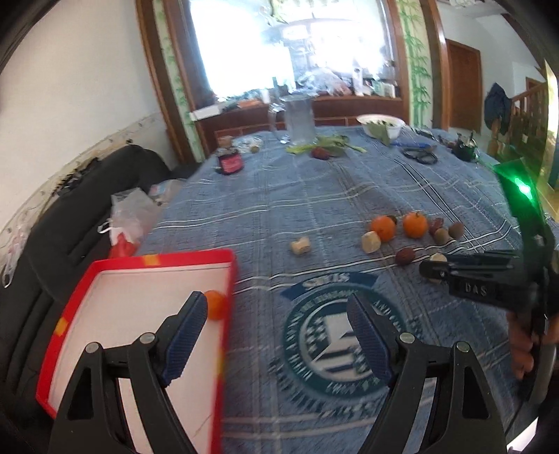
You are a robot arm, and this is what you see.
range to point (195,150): 1434 mm.
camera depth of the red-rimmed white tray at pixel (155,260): 261 mm.
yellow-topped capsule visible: NO.
